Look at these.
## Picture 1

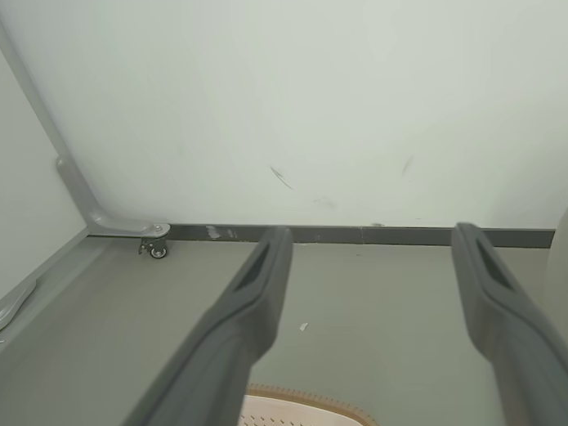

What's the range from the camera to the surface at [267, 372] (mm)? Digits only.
649
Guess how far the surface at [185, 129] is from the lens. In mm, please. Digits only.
835
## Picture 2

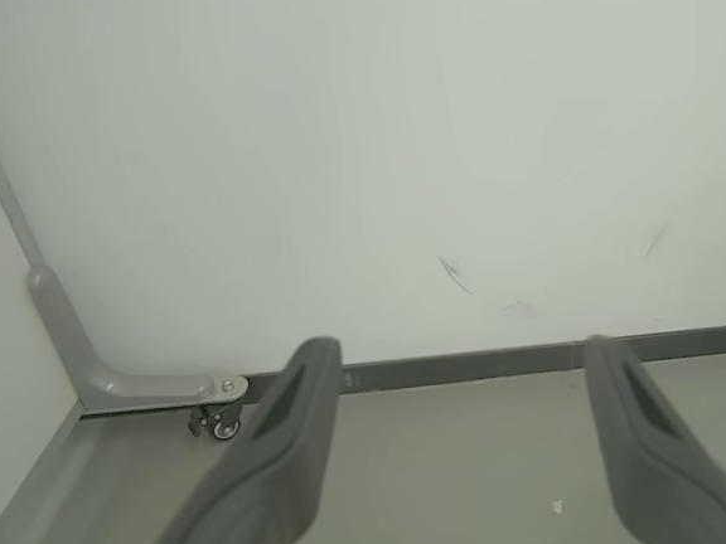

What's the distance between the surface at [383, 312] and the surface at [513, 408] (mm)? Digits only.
208
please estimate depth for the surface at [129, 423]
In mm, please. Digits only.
883
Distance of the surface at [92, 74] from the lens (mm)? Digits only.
670
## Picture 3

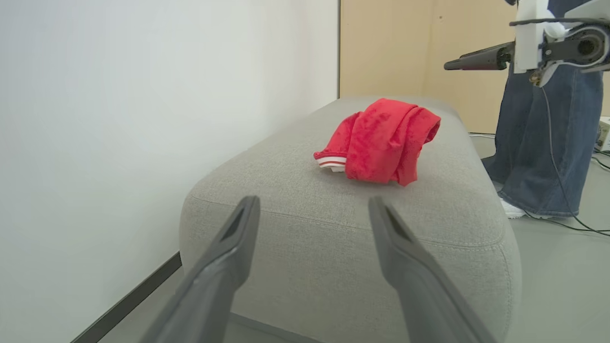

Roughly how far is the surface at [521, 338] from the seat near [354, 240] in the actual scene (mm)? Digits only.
476
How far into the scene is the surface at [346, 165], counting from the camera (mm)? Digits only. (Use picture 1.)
760
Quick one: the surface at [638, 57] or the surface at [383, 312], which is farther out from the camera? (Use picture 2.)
surface at [383, 312]
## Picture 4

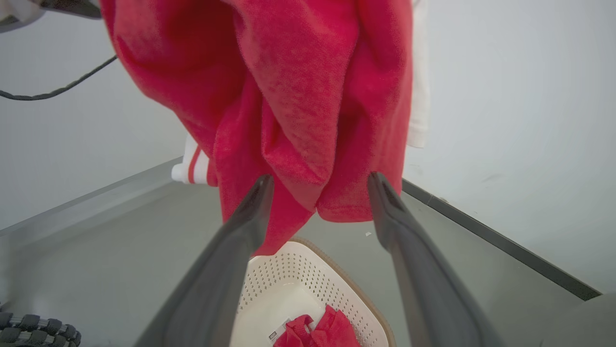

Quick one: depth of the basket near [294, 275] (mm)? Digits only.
453
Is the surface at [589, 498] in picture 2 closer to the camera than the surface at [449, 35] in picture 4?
no
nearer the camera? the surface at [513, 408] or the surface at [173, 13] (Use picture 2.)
surface at [173, 13]
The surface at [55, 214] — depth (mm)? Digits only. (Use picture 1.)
938
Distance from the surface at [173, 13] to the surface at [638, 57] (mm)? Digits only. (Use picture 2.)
475
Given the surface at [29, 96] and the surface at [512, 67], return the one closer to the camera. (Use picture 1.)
surface at [512, 67]
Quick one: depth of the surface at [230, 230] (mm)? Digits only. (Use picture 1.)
957
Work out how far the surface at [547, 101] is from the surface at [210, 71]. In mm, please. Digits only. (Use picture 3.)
1010
